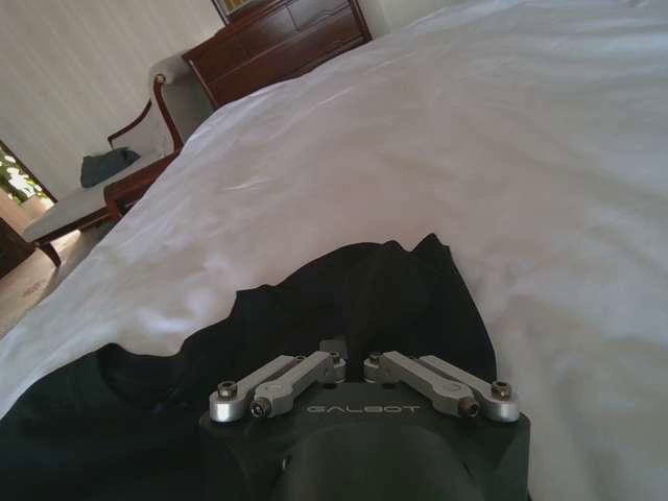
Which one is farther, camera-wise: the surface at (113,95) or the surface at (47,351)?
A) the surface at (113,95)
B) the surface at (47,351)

A

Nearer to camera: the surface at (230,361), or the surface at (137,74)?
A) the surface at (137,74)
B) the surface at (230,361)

B

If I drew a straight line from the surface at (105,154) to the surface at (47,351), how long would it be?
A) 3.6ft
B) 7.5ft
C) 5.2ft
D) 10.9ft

D

